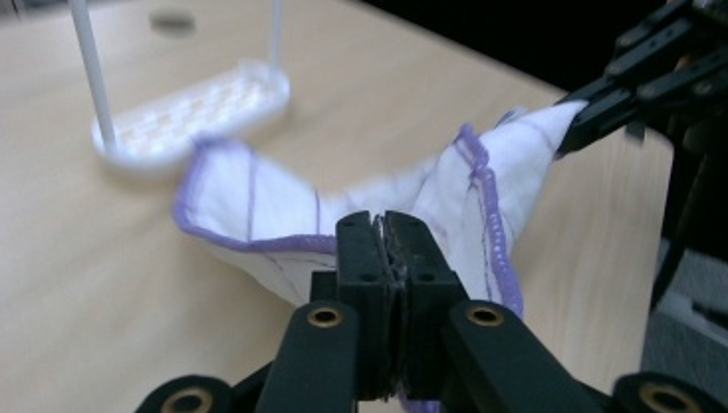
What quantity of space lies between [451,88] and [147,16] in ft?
1.127

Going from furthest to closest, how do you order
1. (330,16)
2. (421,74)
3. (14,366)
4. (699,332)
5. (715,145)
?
(699,332) → (330,16) → (421,74) → (715,145) → (14,366)

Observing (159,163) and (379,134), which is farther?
(379,134)

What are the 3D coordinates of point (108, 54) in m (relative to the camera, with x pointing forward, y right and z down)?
(0.393, -0.240, -0.142)

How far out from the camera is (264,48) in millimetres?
464

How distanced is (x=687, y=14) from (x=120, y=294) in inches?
13.74

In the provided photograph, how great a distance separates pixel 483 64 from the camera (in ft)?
1.809

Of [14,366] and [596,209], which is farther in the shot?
[596,209]

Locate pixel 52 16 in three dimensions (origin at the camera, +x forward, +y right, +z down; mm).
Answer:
(421, -315, -192)

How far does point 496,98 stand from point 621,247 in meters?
0.217

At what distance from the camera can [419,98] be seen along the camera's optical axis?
45.3 cm

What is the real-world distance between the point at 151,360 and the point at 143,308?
3.1cm

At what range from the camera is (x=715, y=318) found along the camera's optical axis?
1140 millimetres

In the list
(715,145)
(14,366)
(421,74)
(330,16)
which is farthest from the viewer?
(330,16)

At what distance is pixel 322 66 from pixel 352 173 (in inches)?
6.91

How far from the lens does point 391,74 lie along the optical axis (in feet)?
1.576

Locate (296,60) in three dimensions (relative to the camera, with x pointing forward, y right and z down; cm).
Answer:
(45.8, -7.3, -15.5)

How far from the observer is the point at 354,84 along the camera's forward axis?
1.463 feet

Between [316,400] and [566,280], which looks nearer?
[316,400]

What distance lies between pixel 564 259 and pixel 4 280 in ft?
1.155

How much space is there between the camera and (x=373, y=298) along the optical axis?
3.08 inches

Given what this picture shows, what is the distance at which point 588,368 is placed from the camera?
0.843 ft

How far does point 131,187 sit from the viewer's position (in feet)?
0.920
